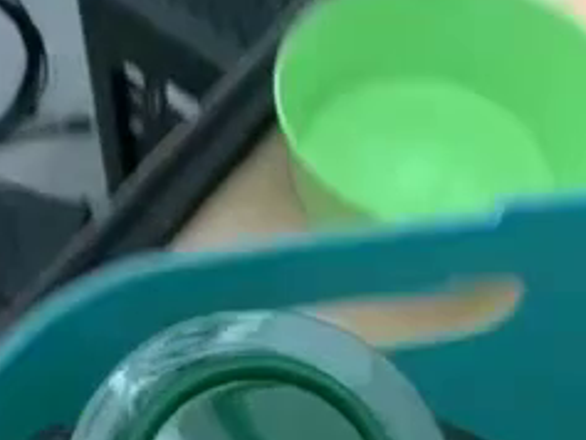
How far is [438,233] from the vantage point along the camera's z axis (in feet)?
0.543

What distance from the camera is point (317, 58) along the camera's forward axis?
1.003ft

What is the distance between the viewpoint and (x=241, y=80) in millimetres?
311

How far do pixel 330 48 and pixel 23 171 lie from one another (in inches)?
45.21

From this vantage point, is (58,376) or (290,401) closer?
(290,401)

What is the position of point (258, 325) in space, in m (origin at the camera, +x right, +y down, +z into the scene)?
(-0.004, 0.013, 0.096)

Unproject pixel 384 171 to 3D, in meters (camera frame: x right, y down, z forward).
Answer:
(0.033, -0.017, 0.313)

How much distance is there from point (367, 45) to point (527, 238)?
0.163 metres

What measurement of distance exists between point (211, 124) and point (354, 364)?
0.215 m

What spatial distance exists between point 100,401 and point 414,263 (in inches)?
3.57

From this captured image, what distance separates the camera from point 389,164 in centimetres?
31.5

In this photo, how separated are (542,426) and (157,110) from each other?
693 mm

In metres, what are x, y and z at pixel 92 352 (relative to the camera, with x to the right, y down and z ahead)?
(-0.036, 0.024, 0.139)

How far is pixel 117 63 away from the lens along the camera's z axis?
0.840 metres

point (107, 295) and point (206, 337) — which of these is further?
point (107, 295)

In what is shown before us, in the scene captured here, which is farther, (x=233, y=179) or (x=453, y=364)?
(x=233, y=179)

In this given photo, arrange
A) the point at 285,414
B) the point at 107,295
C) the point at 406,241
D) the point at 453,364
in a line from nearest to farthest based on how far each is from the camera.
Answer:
the point at 285,414, the point at 107,295, the point at 406,241, the point at 453,364

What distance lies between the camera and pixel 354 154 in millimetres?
315

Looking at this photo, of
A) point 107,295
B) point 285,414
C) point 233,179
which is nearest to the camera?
point 285,414

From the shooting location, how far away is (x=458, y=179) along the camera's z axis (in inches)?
12.31

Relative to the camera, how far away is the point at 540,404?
8.04 inches

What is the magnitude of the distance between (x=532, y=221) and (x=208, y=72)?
60.3 cm

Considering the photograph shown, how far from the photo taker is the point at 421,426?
0.091 metres
